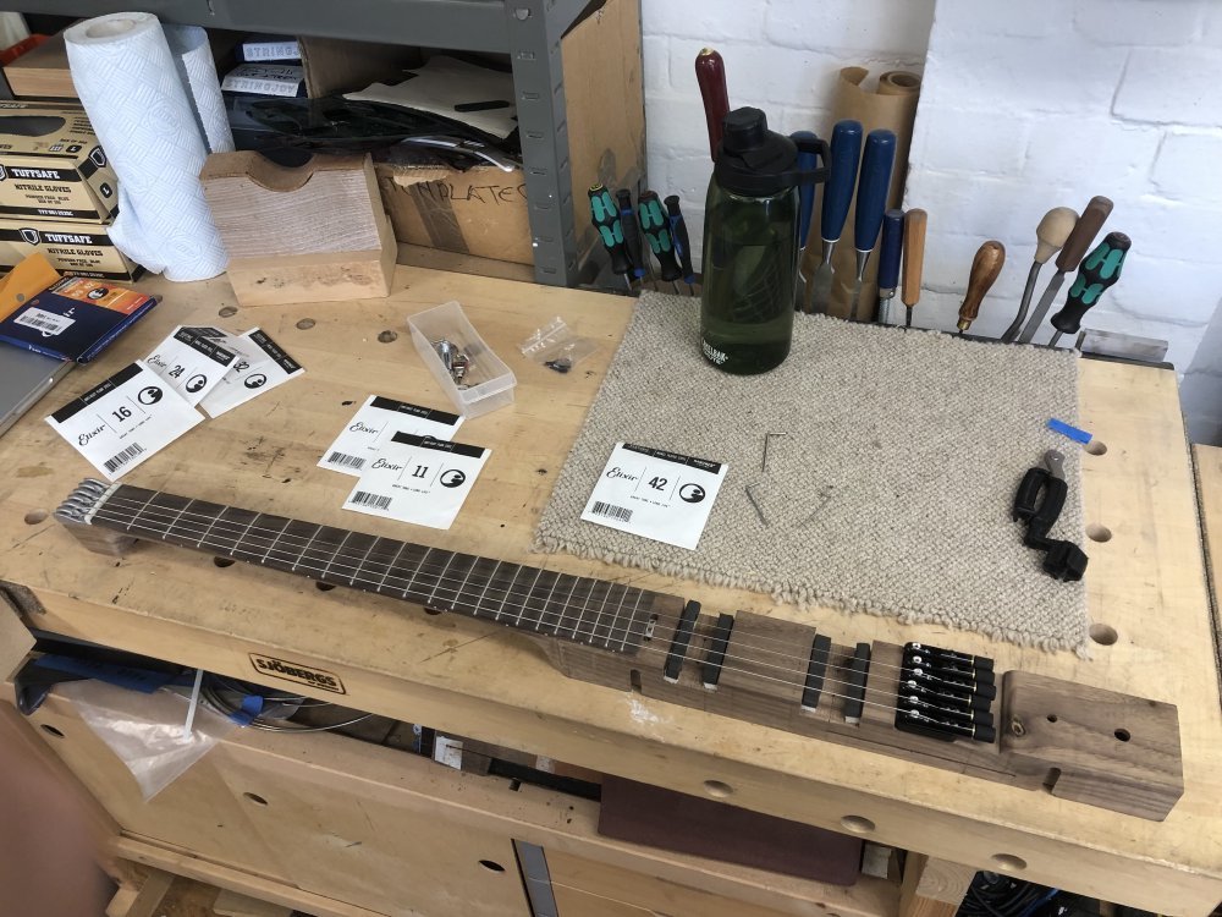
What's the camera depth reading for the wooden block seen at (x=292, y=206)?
117.1 centimeters
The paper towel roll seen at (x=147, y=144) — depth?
117.0 centimeters
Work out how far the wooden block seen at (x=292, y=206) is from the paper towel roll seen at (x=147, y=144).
15.1 centimeters
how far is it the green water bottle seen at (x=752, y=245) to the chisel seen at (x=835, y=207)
12.2 centimeters
